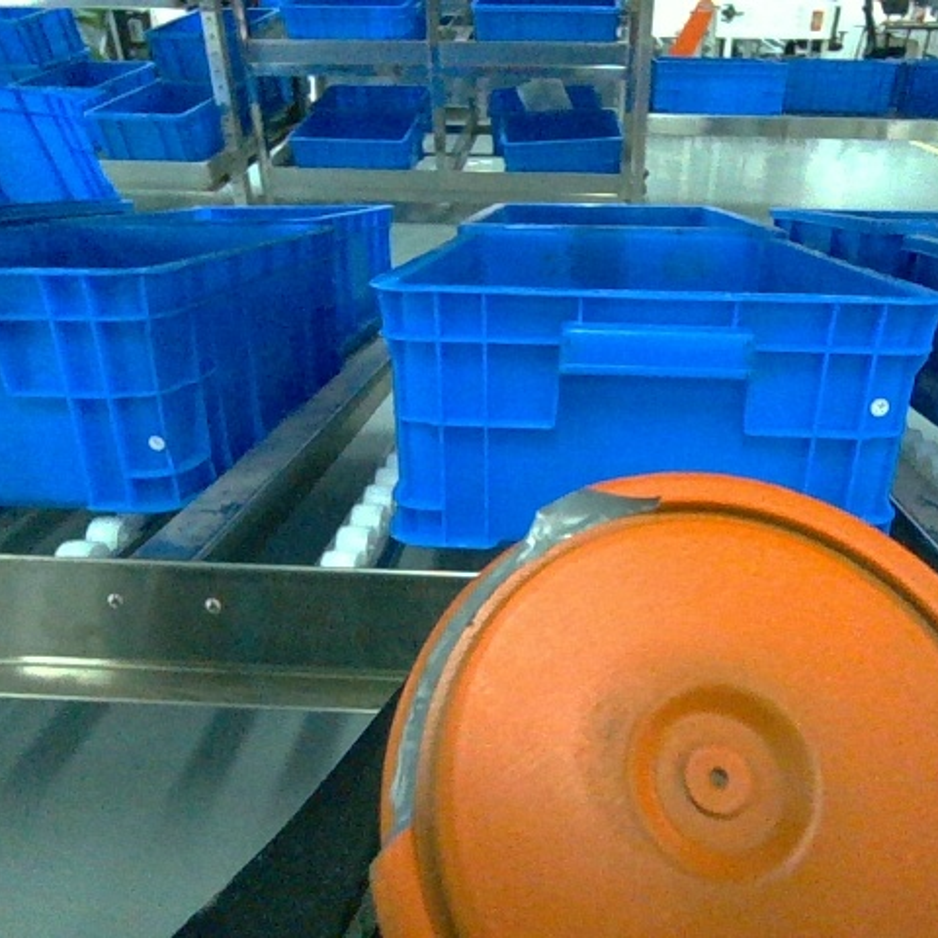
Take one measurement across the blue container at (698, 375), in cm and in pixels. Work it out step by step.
Actual span ≈ 29.6 cm
Opposite edges: (395, 392), (920, 363)
Span in the image = √((920 − 395)² + (392 − 363)²) = 526 px
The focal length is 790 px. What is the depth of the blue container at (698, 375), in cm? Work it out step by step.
Depth = focal length × actual span / span in the image = 790 × 29.6 / 526 = 44.5 cm
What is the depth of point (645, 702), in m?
0.081
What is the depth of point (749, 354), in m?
0.420
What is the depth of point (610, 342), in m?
0.418
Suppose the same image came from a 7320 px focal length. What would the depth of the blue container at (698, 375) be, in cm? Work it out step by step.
Depth = focal length × actual span / span in the image = 7320 × 29.6 / 526 = 411.9 cm
